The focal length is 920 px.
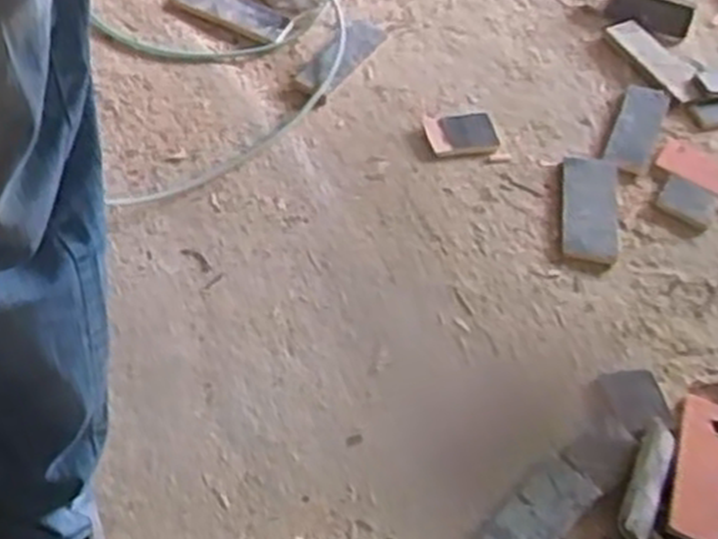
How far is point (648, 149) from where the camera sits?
137.6 centimetres

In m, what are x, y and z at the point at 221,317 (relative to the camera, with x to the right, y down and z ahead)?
(-0.170, 0.058, 1.121)

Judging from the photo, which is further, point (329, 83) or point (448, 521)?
point (329, 83)

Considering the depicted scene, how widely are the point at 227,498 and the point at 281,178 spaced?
47.1 centimetres

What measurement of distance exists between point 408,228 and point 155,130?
389 millimetres

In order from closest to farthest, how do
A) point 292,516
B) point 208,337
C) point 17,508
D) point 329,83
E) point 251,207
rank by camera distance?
point 17,508
point 292,516
point 208,337
point 251,207
point 329,83

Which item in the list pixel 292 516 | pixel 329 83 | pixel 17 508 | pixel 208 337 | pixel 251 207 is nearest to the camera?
pixel 17 508

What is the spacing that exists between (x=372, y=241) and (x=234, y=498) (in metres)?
0.406

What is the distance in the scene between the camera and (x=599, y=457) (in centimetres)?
106.9

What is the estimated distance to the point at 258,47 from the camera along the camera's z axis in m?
1.441

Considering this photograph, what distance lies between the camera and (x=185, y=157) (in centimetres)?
127.9

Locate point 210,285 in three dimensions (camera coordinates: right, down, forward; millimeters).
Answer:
(-190, 21, 1152)

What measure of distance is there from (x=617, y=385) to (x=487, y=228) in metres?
0.272

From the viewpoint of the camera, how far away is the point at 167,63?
4.571 feet

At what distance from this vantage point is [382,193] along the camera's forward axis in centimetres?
128.8

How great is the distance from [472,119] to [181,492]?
715 mm

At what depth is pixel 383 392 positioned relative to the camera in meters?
1.111

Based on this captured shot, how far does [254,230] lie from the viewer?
1.214 metres

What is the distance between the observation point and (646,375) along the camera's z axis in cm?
115.4

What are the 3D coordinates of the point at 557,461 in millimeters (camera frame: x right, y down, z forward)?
(216, 212, 1061)

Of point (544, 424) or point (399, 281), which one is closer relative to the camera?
point (544, 424)

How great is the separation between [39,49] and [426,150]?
88.4cm

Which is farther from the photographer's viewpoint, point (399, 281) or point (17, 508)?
point (399, 281)
